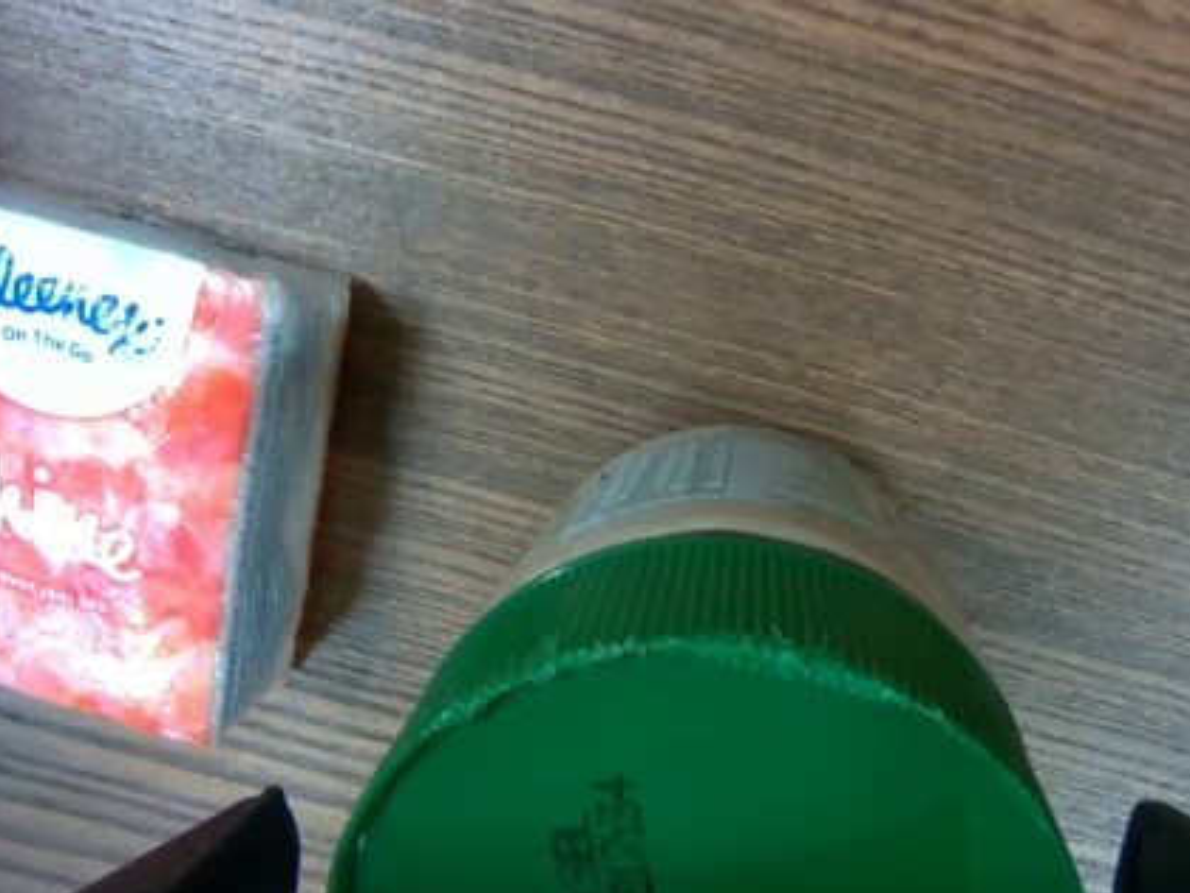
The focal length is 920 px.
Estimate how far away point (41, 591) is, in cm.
13.3
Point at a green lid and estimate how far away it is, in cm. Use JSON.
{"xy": [701, 834], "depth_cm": 7.4}
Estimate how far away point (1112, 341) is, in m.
0.142
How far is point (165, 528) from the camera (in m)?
0.130
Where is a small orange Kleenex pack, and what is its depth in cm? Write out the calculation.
Pixel: (94, 457)
Opposite edges: (52, 701), (127, 222)
Span in pixels = √((127 − 52)² + (701 − 222)²) = 485 px
Real span ≈ 7.2 cm
Depth = focal length × real span / span in pixels = 920 × 7.2 / 485 = 13.7 cm
